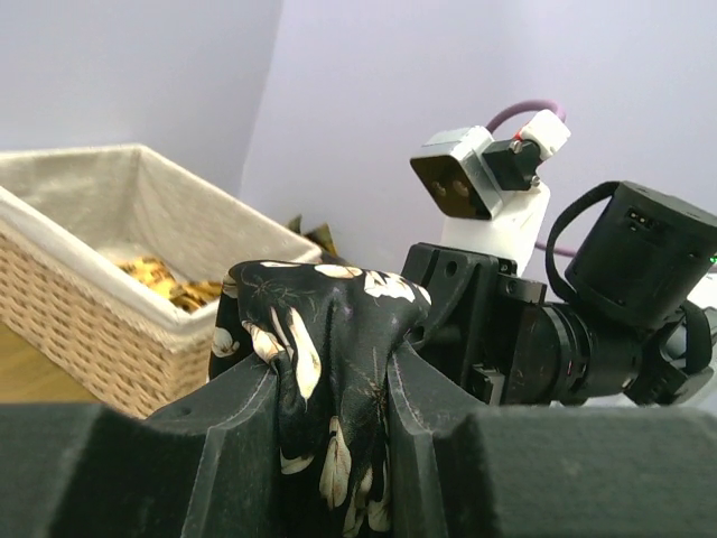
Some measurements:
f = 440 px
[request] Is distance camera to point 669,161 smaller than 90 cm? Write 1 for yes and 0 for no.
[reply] 1
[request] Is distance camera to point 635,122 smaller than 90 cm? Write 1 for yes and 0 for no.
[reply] 1
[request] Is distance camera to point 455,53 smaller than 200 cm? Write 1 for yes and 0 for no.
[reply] 1
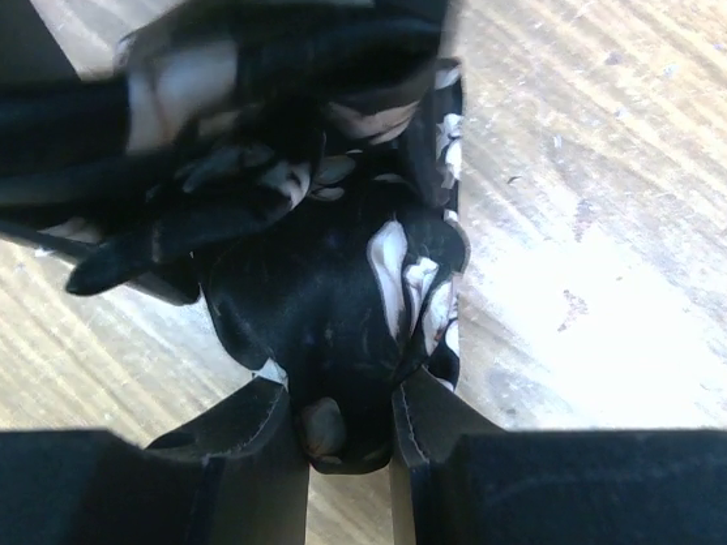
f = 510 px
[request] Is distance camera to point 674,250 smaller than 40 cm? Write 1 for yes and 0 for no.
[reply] 1
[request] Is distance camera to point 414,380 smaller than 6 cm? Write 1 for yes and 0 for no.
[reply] 0
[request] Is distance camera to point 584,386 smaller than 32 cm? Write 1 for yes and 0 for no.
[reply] 1
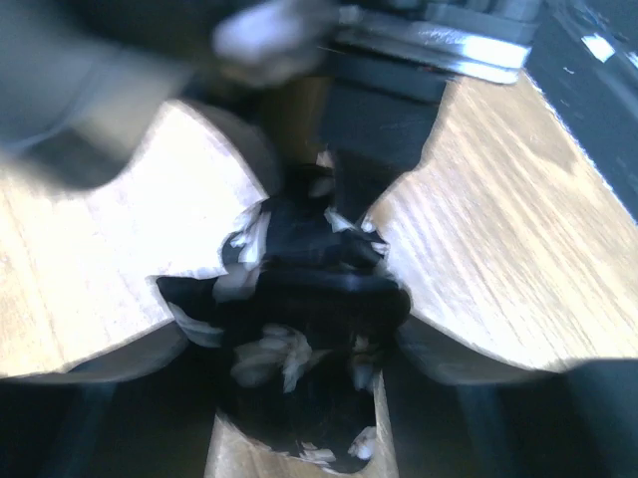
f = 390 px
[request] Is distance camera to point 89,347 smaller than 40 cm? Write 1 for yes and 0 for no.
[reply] 1
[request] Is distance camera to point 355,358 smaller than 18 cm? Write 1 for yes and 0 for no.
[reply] 1
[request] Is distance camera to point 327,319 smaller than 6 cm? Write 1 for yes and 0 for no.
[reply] 0
